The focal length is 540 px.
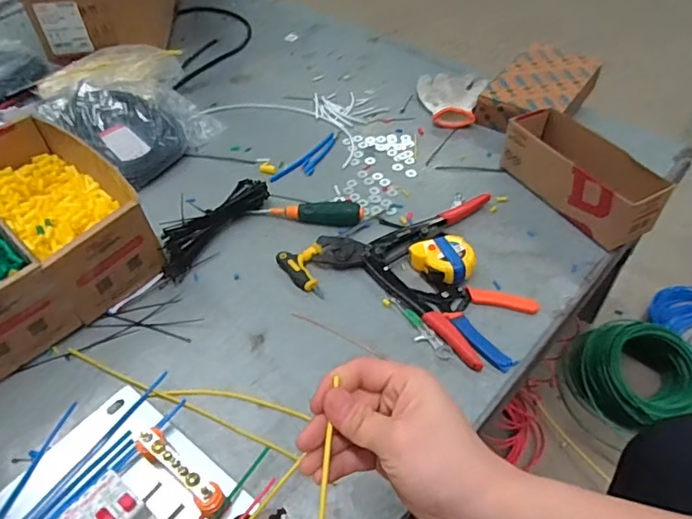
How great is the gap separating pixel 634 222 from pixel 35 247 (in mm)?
755

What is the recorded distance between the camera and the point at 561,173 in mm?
764

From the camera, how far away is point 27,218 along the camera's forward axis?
0.73 m

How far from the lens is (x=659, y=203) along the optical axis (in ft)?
2.37

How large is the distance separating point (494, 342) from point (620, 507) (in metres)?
0.30

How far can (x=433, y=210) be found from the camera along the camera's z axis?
80.3 centimetres

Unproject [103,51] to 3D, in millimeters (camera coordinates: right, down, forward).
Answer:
(-479, -411, 1075)

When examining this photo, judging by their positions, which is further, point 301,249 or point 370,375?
point 301,249

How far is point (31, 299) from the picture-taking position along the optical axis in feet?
1.94

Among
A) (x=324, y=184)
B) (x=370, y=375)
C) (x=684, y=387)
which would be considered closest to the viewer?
(x=370, y=375)

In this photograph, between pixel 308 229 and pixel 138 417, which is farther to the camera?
pixel 308 229

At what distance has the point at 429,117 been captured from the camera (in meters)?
0.97

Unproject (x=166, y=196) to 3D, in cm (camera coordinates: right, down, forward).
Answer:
(-27.7, -9.8, 84.1)

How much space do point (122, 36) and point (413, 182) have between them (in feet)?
2.37

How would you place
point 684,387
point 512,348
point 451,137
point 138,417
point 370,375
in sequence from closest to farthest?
point 370,375
point 138,417
point 512,348
point 451,137
point 684,387

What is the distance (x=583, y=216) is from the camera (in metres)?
0.75

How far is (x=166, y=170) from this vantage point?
0.89 metres

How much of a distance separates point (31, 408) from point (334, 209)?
0.44 m

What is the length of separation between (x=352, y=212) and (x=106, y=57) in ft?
2.12

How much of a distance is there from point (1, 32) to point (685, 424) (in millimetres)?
1591

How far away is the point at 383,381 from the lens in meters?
0.38

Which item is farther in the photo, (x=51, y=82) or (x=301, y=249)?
(x=51, y=82)

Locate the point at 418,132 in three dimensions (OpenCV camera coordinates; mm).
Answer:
(126, -221, 947)
